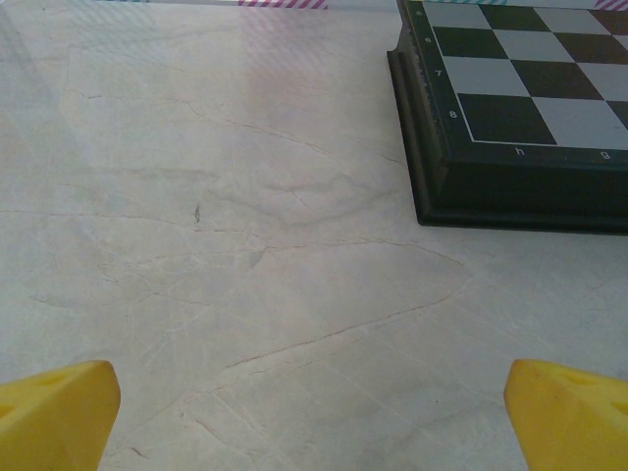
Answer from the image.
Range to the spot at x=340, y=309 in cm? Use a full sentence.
In this image, the depth of the spot at x=340, y=309 is roughly 16.8 cm.
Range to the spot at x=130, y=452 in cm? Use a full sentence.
In this image, the depth of the spot at x=130, y=452 is roughly 13.1 cm.
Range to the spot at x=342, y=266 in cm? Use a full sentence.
In this image, the depth of the spot at x=342, y=266 is roughly 18.2 cm.
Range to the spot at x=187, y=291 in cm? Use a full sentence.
In this image, the depth of the spot at x=187, y=291 is roughly 17.1 cm.
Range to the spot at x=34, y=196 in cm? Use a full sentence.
In this image, the depth of the spot at x=34, y=196 is roughly 20.3 cm.
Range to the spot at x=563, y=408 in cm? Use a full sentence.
In this image, the depth of the spot at x=563, y=408 is roughly 7.2 cm.
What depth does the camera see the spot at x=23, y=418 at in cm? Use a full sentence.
The spot at x=23, y=418 has a depth from the camera of 6.4 cm.
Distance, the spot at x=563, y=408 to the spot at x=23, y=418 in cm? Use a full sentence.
The Euclidean distance from the spot at x=563, y=408 to the spot at x=23, y=418 measures 9.6 cm.
